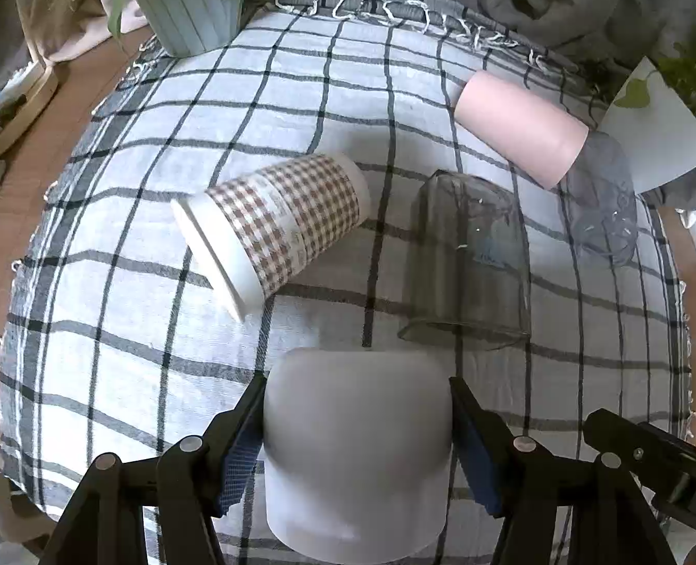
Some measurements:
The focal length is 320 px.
Query: What's the straight distance from the surface at (x=599, y=289) over to the surface at (x=380, y=63)? Measure in centimetres.
Result: 30.9 cm
Query: What's the straight distance from the surface at (x=172, y=305) over to the surface at (x=445, y=241)? Measure in centimetres.
Result: 16.4 cm
Query: What's the straight distance from the surface at (x=563, y=287) over to the surface at (x=534, y=198)? Measure in centimetres.
Result: 8.3 cm
Query: Would the surface at (x=380, y=63) be farther from the viewpoint than the surface at (x=534, y=198)? Yes or no?
Result: yes
